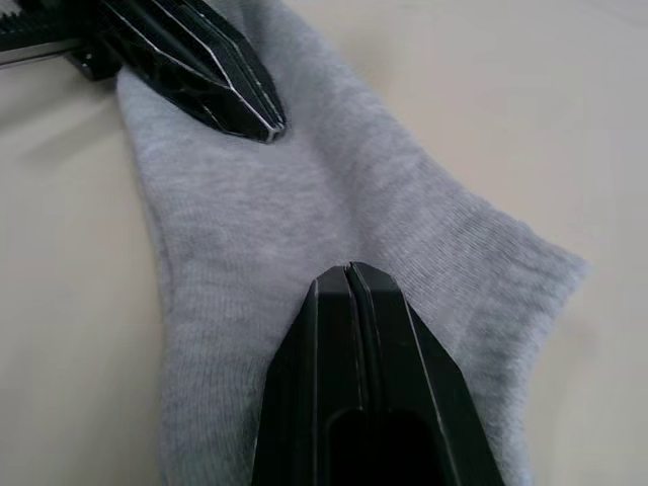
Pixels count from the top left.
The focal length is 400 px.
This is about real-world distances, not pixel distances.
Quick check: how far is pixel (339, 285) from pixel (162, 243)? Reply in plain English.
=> Measured point to point, pixel (339, 285) and pixel (162, 243) are 4.8 centimeters apart.
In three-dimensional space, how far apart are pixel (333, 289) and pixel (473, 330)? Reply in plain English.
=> Pixel (333, 289) and pixel (473, 330) sit about 3.0 centimeters from each other.
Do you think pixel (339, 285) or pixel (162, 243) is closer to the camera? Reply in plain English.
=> In this photo, of pixel (339, 285) and pixel (162, 243), the one closer to the camera is pixel (339, 285).
